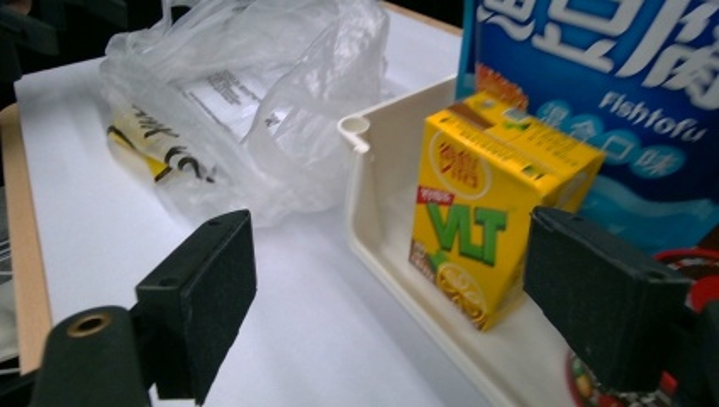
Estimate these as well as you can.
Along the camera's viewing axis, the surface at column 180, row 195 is 27.6 cm out.
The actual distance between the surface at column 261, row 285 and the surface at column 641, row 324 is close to 20.6 cm.
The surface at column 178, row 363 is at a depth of 6.4 cm.
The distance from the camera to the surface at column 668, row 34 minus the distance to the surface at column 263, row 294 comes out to -9.6 cm.
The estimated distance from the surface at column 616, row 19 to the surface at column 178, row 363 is 18.6 cm.
